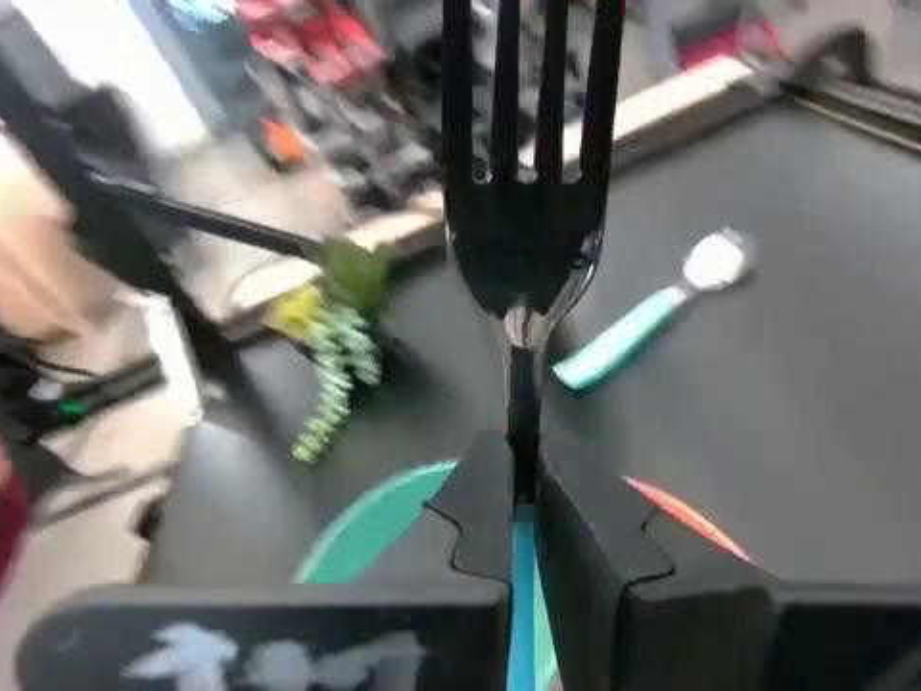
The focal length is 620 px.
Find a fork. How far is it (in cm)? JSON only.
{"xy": [522, 212], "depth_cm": 10.2}
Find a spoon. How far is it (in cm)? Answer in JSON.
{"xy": [718, 262], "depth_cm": 50.0}
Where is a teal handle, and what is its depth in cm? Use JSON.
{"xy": [586, 367], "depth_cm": 46.0}
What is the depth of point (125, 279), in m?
0.680
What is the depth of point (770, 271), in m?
0.479
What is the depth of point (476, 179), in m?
0.107
